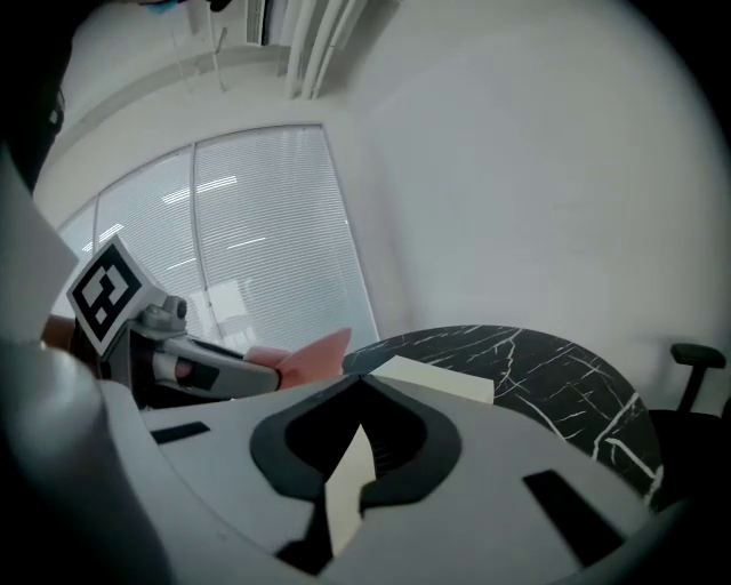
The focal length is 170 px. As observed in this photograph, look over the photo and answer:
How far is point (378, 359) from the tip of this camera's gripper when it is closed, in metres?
0.473

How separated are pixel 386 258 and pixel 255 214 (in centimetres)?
104.1

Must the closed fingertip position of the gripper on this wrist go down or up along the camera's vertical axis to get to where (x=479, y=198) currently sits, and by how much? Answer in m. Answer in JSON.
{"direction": "up", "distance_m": 0.467}

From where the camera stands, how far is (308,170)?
1.161 m

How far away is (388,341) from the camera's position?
0.660 m

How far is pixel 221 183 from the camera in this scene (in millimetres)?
925

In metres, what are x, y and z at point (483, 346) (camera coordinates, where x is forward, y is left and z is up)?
(0.420, -0.334, -0.159)

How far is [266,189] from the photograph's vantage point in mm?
1056

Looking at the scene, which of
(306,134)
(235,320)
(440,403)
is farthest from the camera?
(306,134)

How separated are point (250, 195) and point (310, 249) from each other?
60.4cm

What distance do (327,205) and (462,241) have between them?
3.223 ft

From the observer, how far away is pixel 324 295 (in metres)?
1.234

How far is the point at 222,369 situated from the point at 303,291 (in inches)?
44.20

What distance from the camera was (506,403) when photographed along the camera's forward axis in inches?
8.90

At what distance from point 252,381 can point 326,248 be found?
119.3 cm

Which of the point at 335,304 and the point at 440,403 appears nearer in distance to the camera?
the point at 440,403

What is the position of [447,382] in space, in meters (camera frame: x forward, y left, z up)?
(0.271, -0.146, -0.164)

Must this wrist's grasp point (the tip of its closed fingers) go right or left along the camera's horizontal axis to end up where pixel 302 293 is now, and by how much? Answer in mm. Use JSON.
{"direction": "left", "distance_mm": 442}

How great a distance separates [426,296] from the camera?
3.789ft

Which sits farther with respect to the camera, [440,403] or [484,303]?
[484,303]

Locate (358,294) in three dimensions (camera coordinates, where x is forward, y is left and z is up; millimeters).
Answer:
(1326, 59, -28)

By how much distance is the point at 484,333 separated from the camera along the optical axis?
1.594 ft

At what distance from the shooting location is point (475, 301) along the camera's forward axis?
812 millimetres

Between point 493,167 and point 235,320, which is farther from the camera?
point 235,320

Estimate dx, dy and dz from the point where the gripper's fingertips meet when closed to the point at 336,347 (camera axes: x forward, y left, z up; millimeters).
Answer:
(91, 28, -15)

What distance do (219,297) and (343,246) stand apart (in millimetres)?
955

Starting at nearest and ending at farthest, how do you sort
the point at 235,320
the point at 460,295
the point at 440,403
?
the point at 440,403 → the point at 460,295 → the point at 235,320
